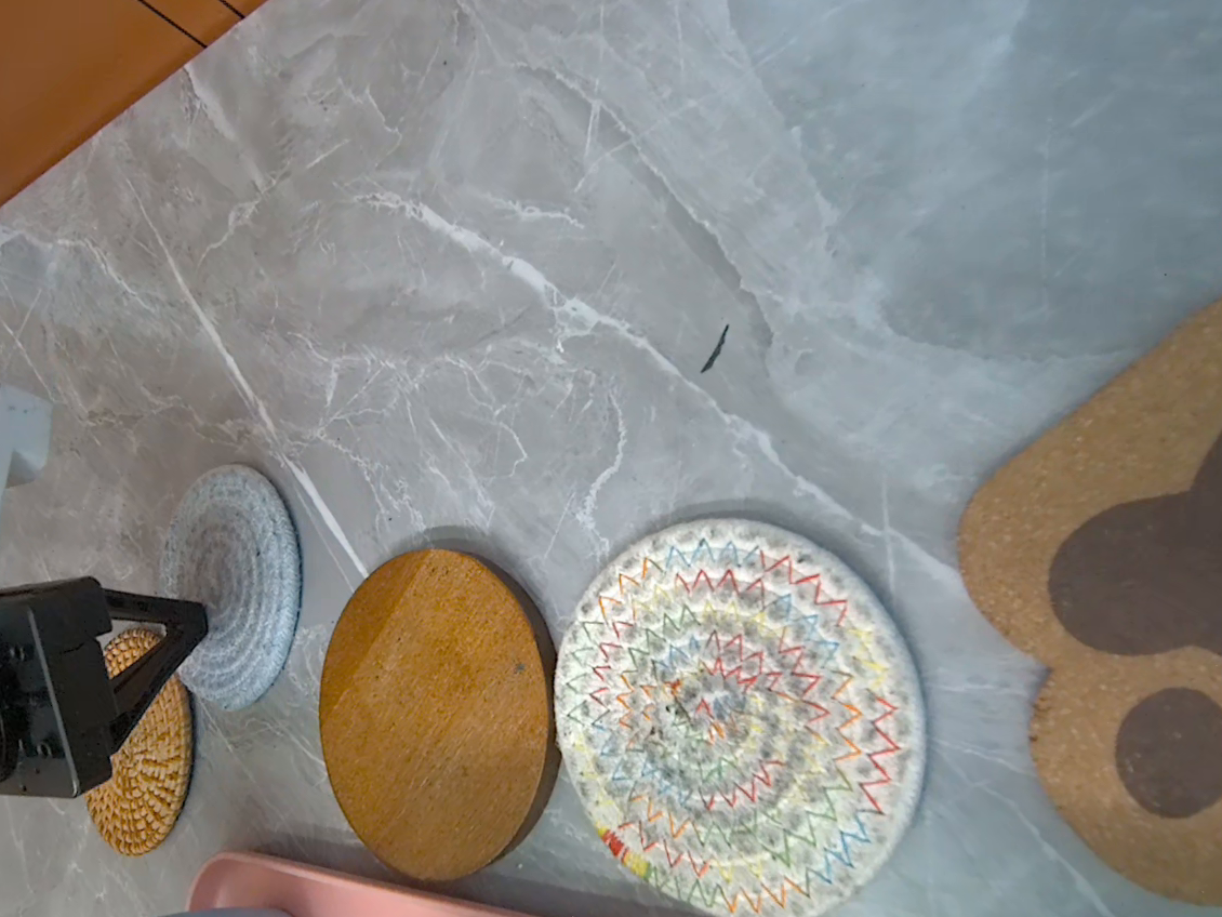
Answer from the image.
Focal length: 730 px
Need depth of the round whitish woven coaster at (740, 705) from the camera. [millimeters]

204 mm

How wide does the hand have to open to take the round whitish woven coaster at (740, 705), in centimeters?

10.4 cm

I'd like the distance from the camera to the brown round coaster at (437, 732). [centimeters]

25.6 cm

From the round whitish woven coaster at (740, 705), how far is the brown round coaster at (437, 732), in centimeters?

10.8 cm

